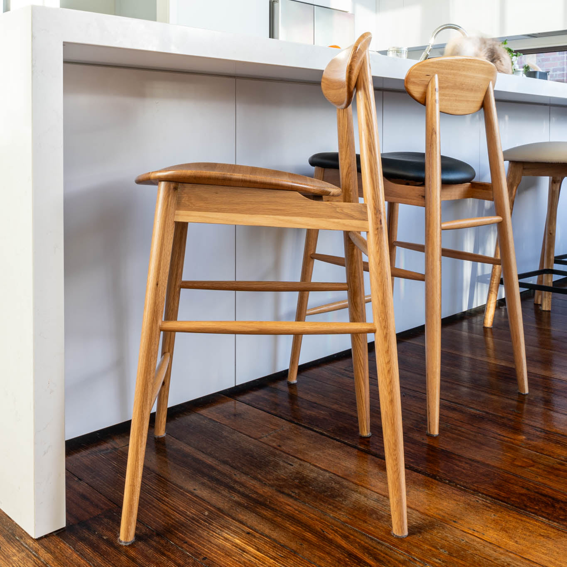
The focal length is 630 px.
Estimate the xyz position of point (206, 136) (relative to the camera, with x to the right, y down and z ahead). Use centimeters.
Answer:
(-18, -35, 149)

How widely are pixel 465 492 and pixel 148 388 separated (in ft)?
2.00

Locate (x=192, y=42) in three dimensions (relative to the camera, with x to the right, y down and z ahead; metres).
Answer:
(-0.16, -0.41, 1.08)

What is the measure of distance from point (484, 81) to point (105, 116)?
34.1 inches

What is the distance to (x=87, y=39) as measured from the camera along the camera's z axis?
946mm

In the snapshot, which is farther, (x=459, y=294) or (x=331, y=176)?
(x=459, y=294)

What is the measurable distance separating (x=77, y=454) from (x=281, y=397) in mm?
532

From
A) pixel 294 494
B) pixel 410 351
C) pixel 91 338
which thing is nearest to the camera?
pixel 294 494

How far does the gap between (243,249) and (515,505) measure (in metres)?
0.88

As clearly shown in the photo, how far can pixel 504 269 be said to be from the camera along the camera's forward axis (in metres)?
1.60

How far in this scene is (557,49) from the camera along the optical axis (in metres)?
3.77

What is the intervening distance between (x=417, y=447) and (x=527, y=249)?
5.90ft

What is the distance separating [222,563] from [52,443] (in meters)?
0.33

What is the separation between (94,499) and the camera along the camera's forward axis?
3.63ft

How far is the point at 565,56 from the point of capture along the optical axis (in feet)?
12.3

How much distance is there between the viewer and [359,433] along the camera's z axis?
1392 millimetres

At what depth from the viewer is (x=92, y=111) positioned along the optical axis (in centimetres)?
127

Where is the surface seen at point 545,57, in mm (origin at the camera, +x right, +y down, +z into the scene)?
(1612, -1390, 3883)

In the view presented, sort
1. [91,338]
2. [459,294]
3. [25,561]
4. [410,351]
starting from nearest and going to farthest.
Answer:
[25,561] < [91,338] < [410,351] < [459,294]

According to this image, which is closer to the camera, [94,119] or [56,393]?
[56,393]

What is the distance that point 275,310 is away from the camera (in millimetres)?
1744

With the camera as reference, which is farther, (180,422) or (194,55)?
(180,422)

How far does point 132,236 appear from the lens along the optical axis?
1394mm
